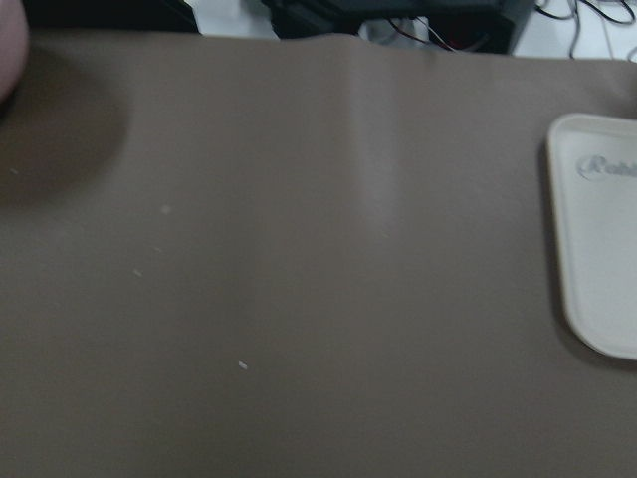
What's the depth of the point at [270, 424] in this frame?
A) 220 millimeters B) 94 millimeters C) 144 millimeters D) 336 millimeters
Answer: D)
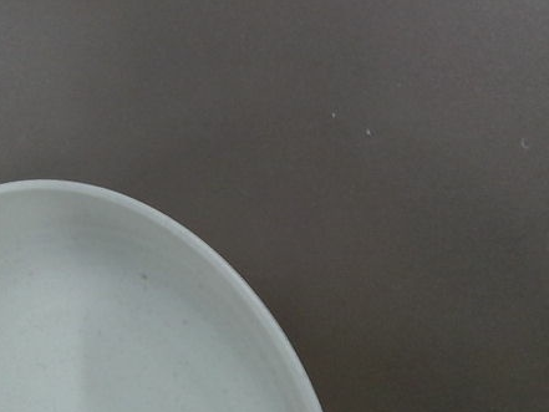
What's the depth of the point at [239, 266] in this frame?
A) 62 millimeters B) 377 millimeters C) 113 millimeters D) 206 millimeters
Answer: D)
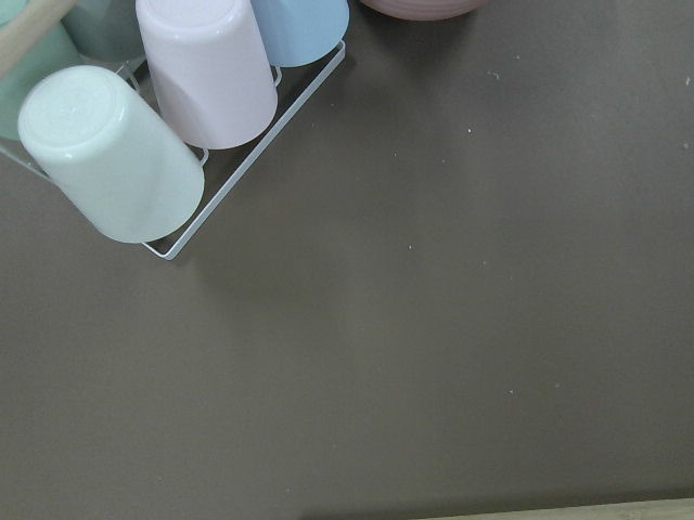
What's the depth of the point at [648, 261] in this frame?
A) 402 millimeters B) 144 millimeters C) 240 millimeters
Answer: A)
